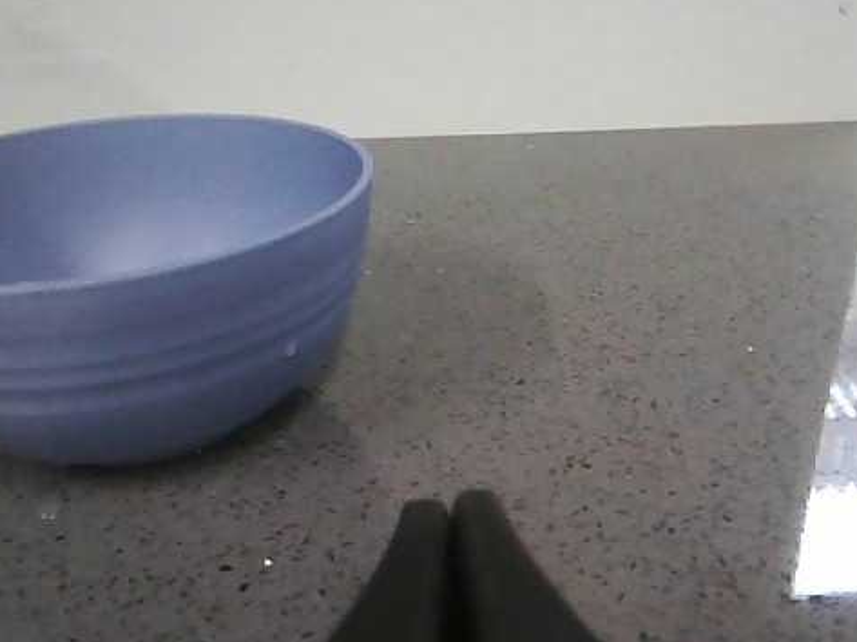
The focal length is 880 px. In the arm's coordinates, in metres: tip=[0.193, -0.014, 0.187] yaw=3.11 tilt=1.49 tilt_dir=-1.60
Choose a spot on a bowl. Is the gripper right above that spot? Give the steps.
Bowl: at (113, 294)
Where the gripper would land: below the picture
Gap right in the picture ~ -0.072 m
Gap up in the picture ~ 0.082 m
Picture right, in the arm's axes = (cos(yaw), sin(yaw)) = (cos(3.11), sin(3.11)) = (-1.000, 0.032)
Picture up, in the arm's axes = (-sin(yaw), cos(yaw)) = (-0.032, -1.000)
Move = gap right * picture right + gap up * picture up = -0.072 * (-1.000, 0.032) + 0.082 * (-0.032, -1.000) = (0.069, -0.084) m
Target = tip + move = (0.193, -0.014) + (0.069, -0.084) = (0.262, -0.098) m
Length of the move = sqrt(0.069**2 + (-0.084)**2) = 0.109 m
Lined up (within 0.02 m)? 0.109 >= 0.02, so no
